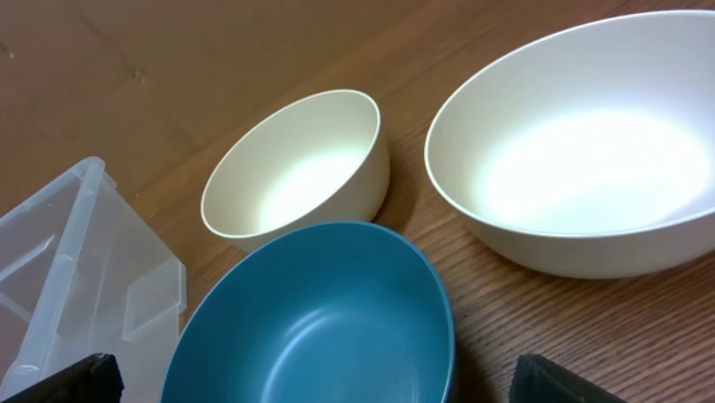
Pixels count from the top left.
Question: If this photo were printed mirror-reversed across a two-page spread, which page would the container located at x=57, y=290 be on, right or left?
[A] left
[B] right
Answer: B

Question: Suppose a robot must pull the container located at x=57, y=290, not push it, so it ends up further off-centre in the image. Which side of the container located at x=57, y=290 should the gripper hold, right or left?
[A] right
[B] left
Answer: B

